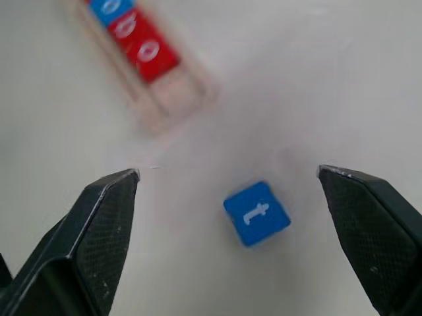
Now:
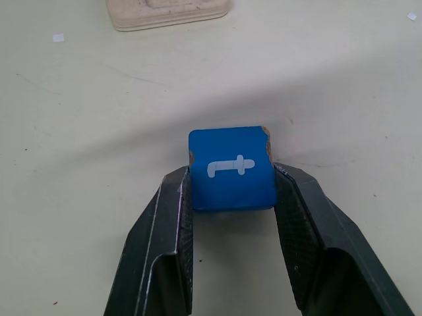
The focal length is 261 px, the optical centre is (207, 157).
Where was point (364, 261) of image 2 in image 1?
on the gripper
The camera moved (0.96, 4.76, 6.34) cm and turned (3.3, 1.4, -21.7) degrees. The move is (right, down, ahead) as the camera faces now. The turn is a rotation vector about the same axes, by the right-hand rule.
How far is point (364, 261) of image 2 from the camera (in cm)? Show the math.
In image 1: it moves with the camera, so can't triangulate
Estimated depth: about 5.7 cm
